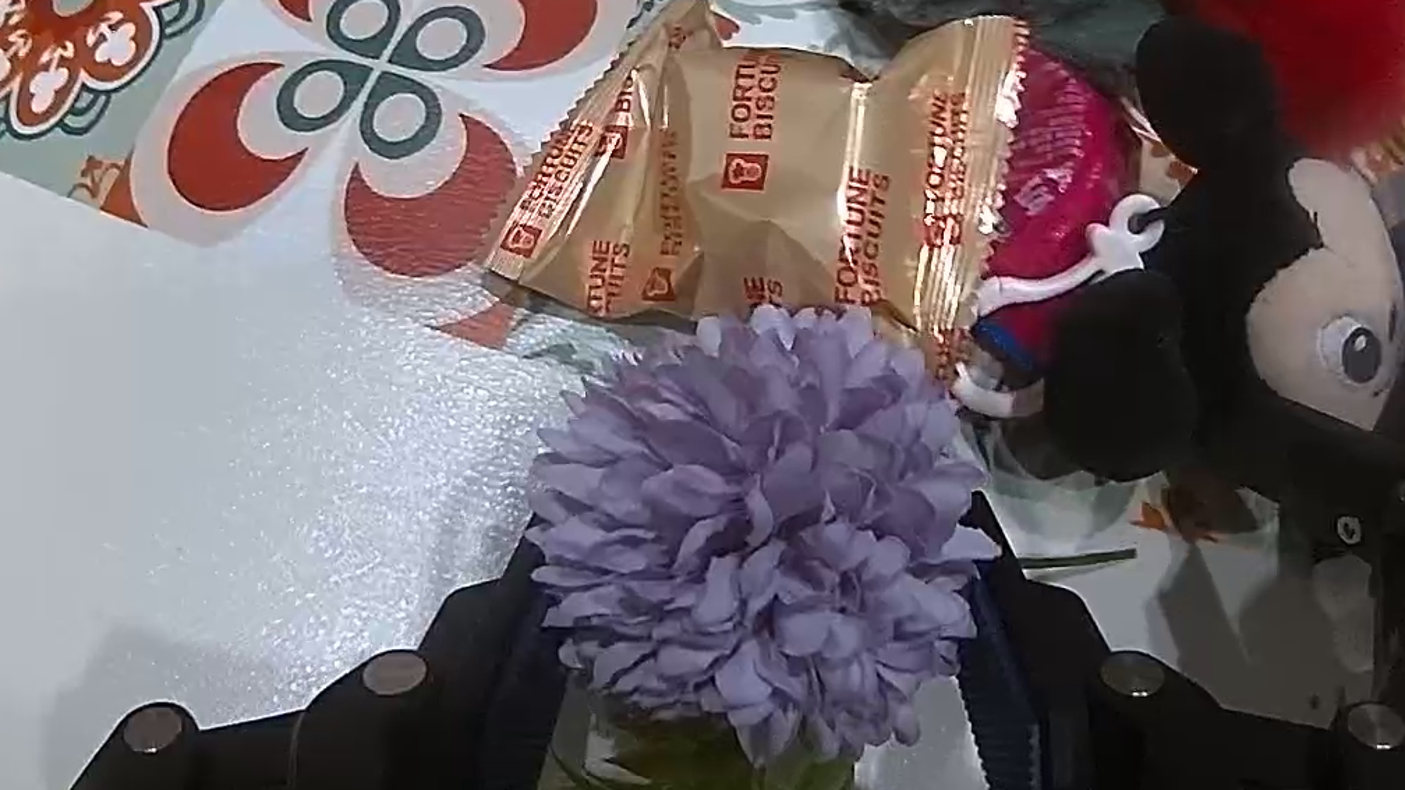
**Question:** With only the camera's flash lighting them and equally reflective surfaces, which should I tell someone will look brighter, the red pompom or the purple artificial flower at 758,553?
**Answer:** the purple artificial flower

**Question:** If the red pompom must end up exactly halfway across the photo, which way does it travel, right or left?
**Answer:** left

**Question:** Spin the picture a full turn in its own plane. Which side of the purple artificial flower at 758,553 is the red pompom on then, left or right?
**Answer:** right

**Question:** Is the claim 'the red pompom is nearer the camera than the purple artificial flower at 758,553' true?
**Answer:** no

